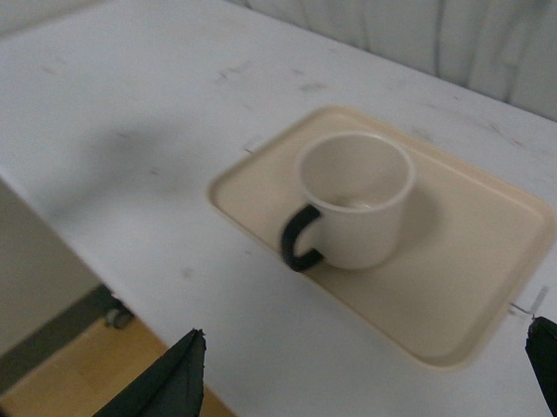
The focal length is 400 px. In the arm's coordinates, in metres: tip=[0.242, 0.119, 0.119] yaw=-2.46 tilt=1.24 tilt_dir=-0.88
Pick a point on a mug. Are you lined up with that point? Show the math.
Mug: pixel (356, 199)
Spot straight below the gripper: below the image
Gap right in the image: about 0.027 m
Gap up in the image: about 0.254 m
Image right, in the arm's axes = (cos(yaw), sin(yaw)) = (cos(-2.46), sin(-2.46)) = (-0.777, -0.630)
Image up, in the arm's axes = (-sin(yaw), cos(yaw)) = (0.630, -0.777)
Move = gap right * image right + gap up * image up = 0.027 * (-0.777, -0.630) + 0.254 * (0.630, -0.777) = (0.139, -0.214) m
Goal = tip + move = (0.242, 0.119) + (0.139, -0.214) = (0.381, -0.095) m
Length of the move = sqrt(0.139^2 + (-0.214)^2) = 0.255 m
Lined up (within 0.02 m)? 0.255 >= 0.02, so no
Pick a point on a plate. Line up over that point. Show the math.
Plate: pixel (477, 258)
Spot straight below the gripper: below the image
Gap right in the image: about 0.135 m
Gap up in the image: about 0.180 m
Image right, in the arm's axes = (cos(yaw), sin(yaw)) = (cos(-2.46), sin(-2.46)) = (-0.777, -0.630)
Image up, in the arm's axes = (-sin(yaw), cos(yaw)) = (0.630, -0.777)
Move = gap right * image right + gap up * image up = 0.135 * (-0.777, -0.630) + 0.180 * (0.630, -0.777) = (0.009, -0.225) m
Goal = tip + move = (0.242, 0.119) + (0.009, -0.225) = (0.251, -0.106) m
Length of the move = sqrt(0.009^2 + (-0.225)^2) = 0.225 m
Lined up before the move (within 0.02 m)? 0.225 >= 0.02, so no
